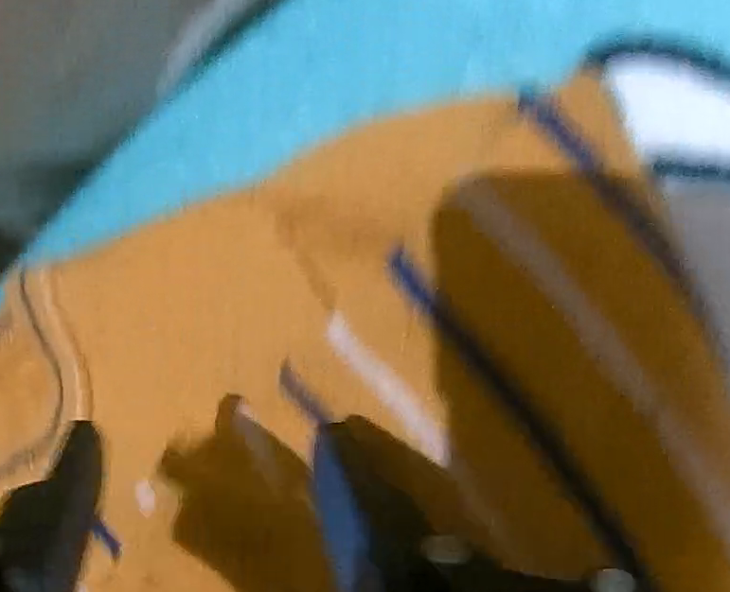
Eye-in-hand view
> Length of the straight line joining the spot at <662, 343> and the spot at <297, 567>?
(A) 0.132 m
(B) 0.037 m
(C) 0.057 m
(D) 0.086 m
D
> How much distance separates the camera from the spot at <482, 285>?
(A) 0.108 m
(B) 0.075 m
A
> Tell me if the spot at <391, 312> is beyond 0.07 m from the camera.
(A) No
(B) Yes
B
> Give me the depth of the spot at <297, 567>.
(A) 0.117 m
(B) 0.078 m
A
